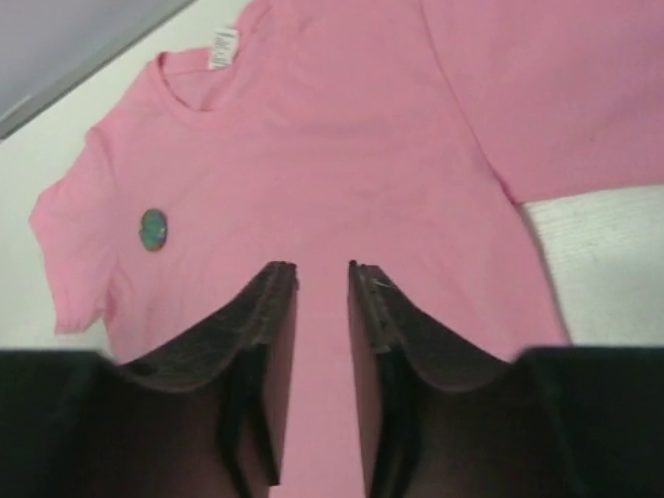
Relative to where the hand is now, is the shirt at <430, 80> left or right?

Right!

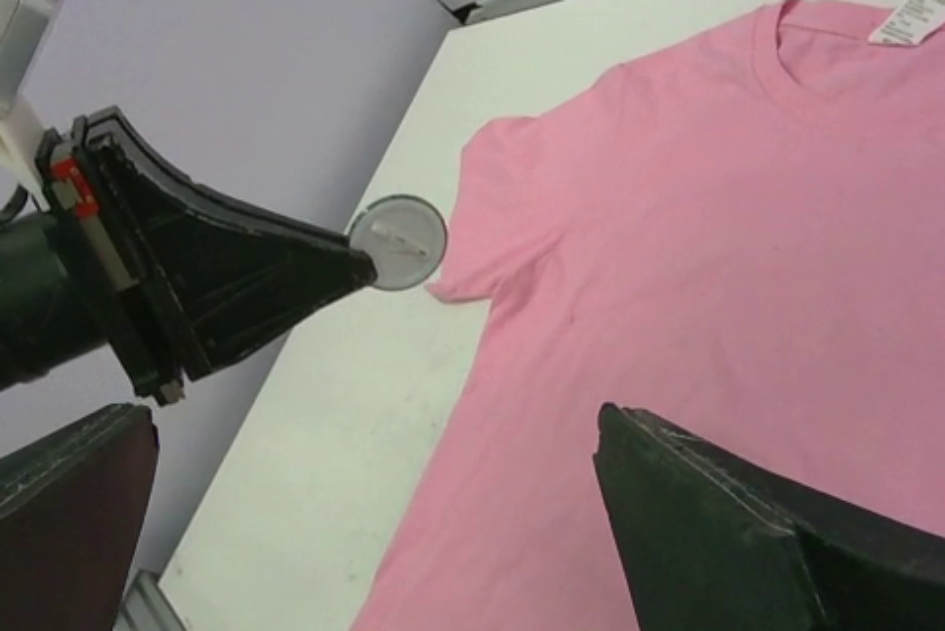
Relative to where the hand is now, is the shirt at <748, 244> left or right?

Right!

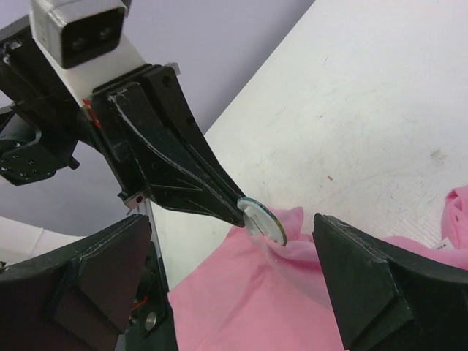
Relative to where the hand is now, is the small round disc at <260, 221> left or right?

Right!

